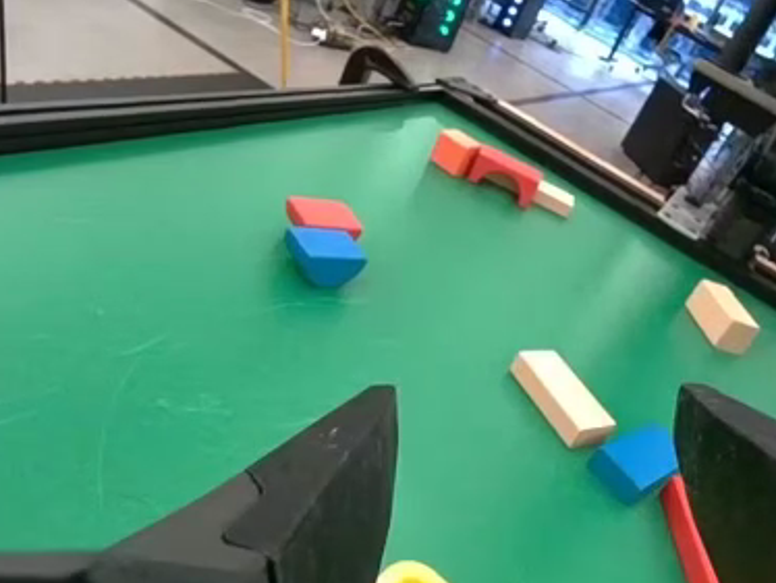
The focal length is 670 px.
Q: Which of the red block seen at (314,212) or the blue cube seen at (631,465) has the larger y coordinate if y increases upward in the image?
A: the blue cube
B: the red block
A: B
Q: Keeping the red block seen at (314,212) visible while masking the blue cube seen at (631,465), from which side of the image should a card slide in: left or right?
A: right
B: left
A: A
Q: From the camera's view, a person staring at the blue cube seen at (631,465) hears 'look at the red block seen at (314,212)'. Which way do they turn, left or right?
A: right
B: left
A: B
